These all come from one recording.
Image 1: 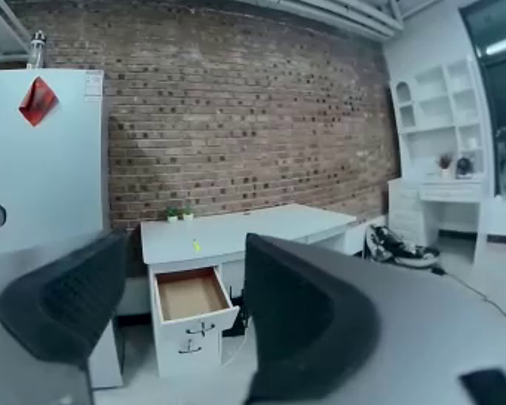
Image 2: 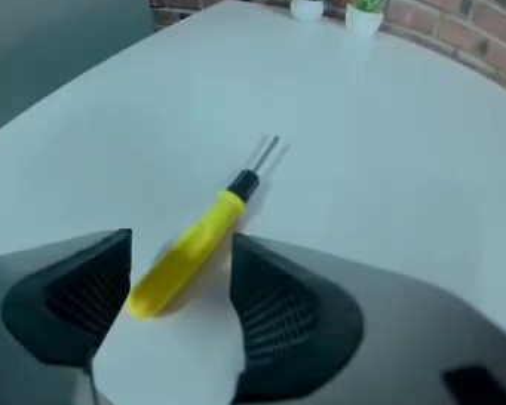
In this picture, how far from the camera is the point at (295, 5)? Around 1.0 feet.
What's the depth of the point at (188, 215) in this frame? Around 0.5 feet.
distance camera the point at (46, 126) Around 0.5 feet.
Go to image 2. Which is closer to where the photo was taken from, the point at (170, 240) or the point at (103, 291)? The point at (103, 291).
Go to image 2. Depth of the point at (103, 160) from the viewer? Around 0.5 feet.
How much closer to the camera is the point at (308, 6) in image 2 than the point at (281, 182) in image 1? 5.1 feet.
